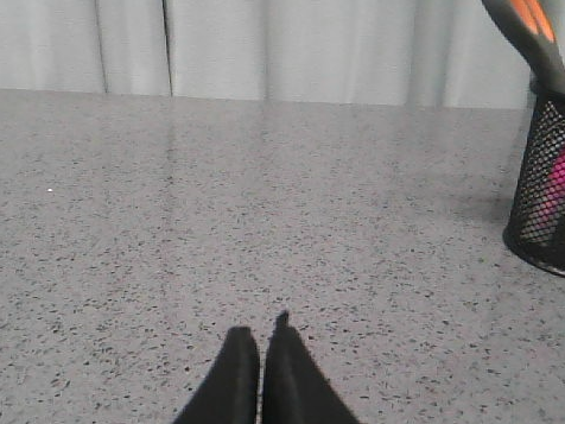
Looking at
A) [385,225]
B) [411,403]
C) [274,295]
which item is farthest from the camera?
[385,225]

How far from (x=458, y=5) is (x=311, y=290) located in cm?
44.8

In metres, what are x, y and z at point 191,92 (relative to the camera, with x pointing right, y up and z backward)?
(-0.101, 0.133, -0.643)

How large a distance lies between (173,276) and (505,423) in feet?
0.550

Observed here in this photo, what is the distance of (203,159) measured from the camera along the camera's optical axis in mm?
467

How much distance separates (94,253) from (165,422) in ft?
0.443

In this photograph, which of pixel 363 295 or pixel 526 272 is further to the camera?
pixel 526 272

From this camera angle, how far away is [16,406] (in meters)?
0.218

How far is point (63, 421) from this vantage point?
0.213 metres

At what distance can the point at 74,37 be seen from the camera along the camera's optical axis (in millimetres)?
615

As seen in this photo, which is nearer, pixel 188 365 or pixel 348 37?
pixel 188 365

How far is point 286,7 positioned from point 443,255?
399mm

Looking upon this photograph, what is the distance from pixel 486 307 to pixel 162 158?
0.275 metres

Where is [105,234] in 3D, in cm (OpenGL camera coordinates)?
(-10.5, -1.3, -34.3)

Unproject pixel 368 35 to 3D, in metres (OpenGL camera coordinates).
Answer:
(0.091, 0.188, -0.622)

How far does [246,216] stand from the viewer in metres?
0.376

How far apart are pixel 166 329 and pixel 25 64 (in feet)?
1.584

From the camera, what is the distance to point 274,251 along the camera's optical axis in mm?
336

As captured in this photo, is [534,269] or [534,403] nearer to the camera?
[534,403]

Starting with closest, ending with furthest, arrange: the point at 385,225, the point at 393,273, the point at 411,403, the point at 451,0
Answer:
1. the point at 411,403
2. the point at 393,273
3. the point at 385,225
4. the point at 451,0

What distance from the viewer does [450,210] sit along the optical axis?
0.400 meters

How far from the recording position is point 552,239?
32.4cm

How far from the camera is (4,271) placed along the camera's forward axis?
30.1 centimetres
